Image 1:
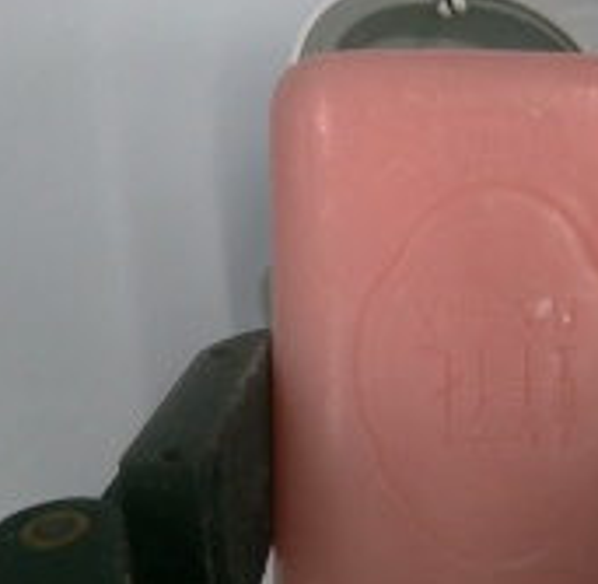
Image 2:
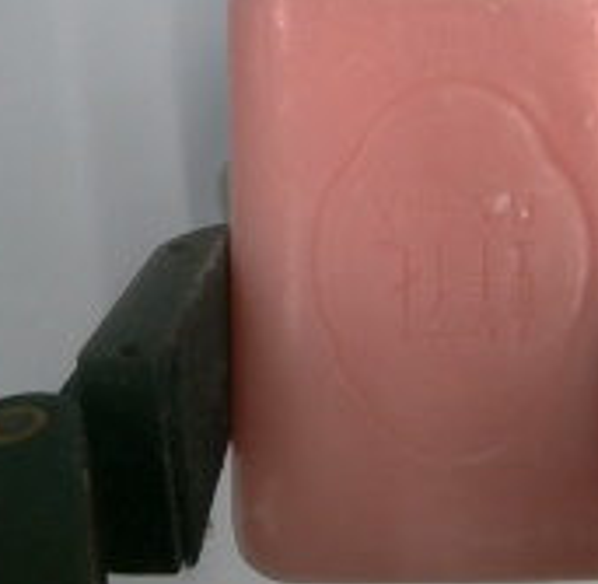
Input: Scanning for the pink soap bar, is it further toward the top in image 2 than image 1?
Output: yes
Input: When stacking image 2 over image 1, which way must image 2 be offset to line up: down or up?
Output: down
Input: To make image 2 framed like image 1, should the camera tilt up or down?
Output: up
